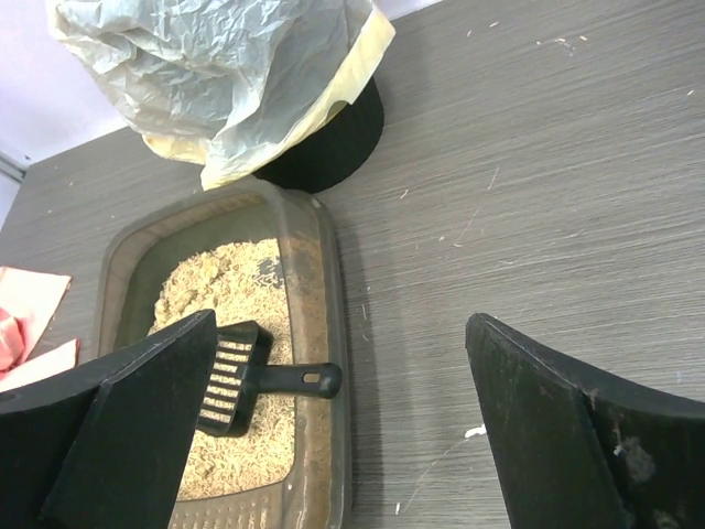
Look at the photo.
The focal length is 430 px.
Is pixel [161, 241] nearer than 1 metre to the camera or not? (yes/no)
Yes.

Depth to pixel [375, 185], please.
The depth is 0.485 metres.

farther from camera: pixel [99, 395] or pixel [403, 425]?
My answer is pixel [403, 425].

